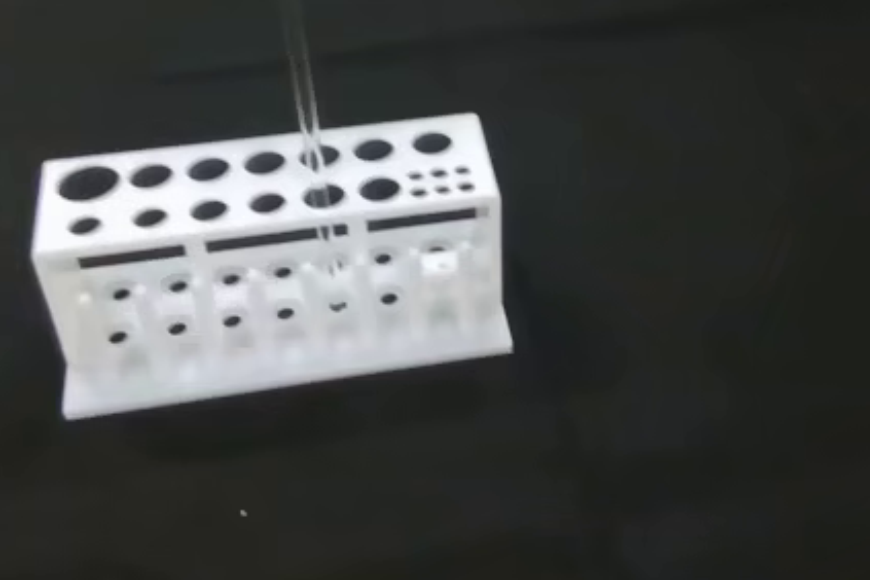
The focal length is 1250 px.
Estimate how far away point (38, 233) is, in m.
0.619
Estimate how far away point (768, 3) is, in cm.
94.8
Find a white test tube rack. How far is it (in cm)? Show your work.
Position in the image: (270, 256)
Opposite edges: (44, 292), (500, 229)
Size in the image = sqrt((500 - 44)^2 + (292 - 229)^2) = 460 px
True size: about 22.9 cm
Depth = focal length * true size / size in the image = 1250 * 22.9 / 460 = 62.2 cm
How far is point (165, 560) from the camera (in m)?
0.583
